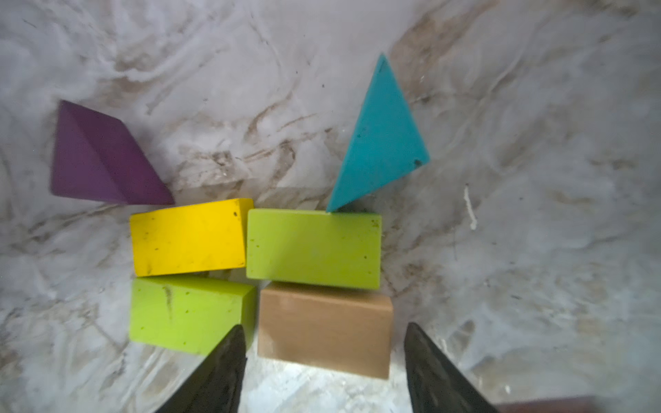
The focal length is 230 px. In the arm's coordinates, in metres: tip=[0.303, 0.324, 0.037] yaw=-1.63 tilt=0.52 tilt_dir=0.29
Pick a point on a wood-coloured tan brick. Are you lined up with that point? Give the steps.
Wood-coloured tan brick: pixel (322, 310)
Spot straight below the gripper: (327, 336)
Offset right in the picture ≈ -0.003 m
Offset up in the picture ≈ 0.010 m
Picture right, in the arm's axes = (cos(yaw), sin(yaw)) = (cos(-1.63), sin(-1.63)) = (-0.059, -0.998)
Picture up, in the arm's axes = (-sin(yaw), cos(yaw)) = (0.998, -0.059)
Move = offset right × picture right + offset up × picture up = -0.003 × (-0.059, -0.998) + 0.010 × (0.998, -0.059) = (0.010, 0.002) m
Target = tip + move = (0.303, 0.324) + (0.010, 0.002) = (0.313, 0.326) m
Distance to move = √(0.010² + 0.002²) = 0.010 m
Lined up (within 0.02 m)? 0.010 < 0.02, so yes
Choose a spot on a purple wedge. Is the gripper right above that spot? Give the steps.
Purple wedge: pixel (97, 157)
Spot straight below the gripper: (327, 336)
Offset right in the picture ≈ -0.101 m
Offset up in the picture ≈ 0.069 m
Picture right, in the arm's axes = (cos(yaw), sin(yaw)) = (cos(-1.63), sin(-1.63)) = (-0.059, -0.998)
Picture up, in the arm's axes = (-sin(yaw), cos(yaw)) = (0.998, -0.059)
Move = offset right × picture right + offset up × picture up = -0.101 × (-0.059, -0.998) + 0.069 × (0.998, -0.059) = (0.075, 0.097) m
Target = tip + move = (0.303, 0.324) + (0.075, 0.097) = (0.378, 0.421) m
Distance to move = √(0.075² + 0.097²) = 0.123 m
Lined up (within 0.02 m)? 0.123 ≥ 0.02, so no
